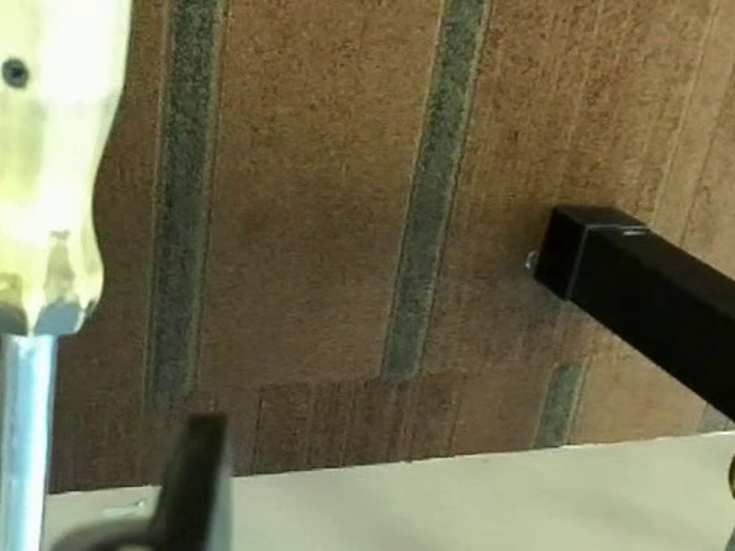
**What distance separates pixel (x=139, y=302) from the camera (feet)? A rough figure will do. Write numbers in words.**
Four feet

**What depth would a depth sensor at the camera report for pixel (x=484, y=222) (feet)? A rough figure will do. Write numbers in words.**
Four feet

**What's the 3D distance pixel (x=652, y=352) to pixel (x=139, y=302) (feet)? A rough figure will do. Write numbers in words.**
Two feet

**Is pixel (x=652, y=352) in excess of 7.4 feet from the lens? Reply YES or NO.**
NO

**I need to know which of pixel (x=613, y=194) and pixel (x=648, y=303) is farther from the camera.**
Pixel (x=613, y=194)

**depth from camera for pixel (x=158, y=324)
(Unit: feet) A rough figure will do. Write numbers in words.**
Four feet

